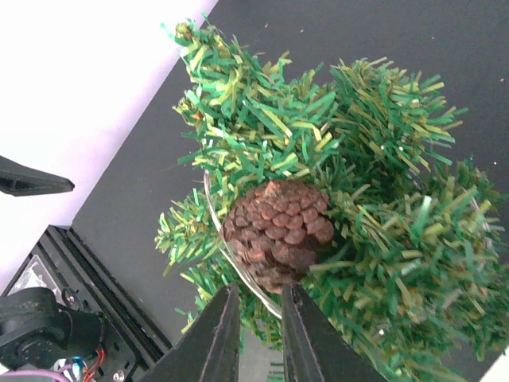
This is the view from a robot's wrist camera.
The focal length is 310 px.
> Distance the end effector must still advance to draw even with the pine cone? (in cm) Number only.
2.0
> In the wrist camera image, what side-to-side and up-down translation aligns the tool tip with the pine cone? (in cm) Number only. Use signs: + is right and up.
(+0.5, +1.4)
